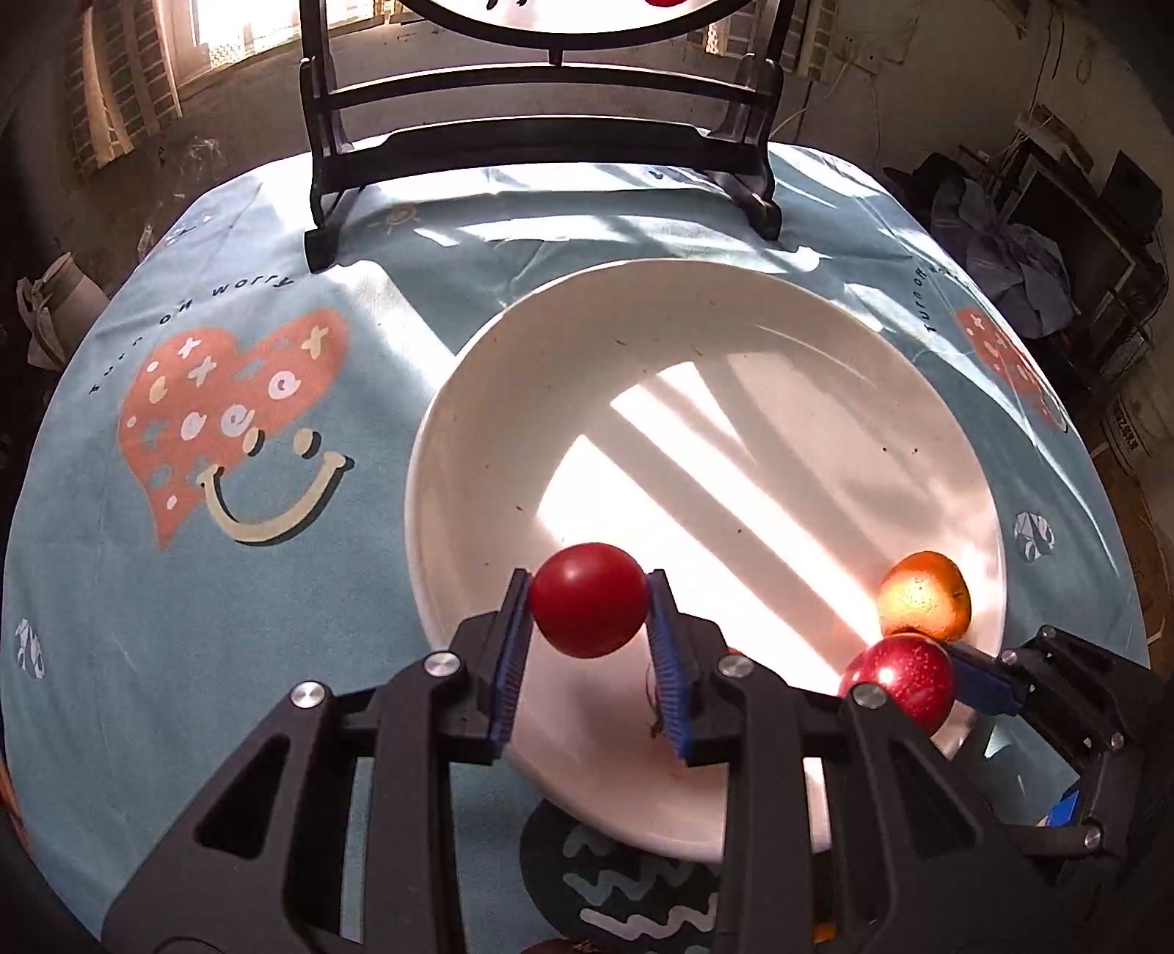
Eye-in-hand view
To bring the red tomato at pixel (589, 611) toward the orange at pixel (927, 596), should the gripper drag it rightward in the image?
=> Yes
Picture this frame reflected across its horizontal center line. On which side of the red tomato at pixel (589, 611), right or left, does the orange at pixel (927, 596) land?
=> Right
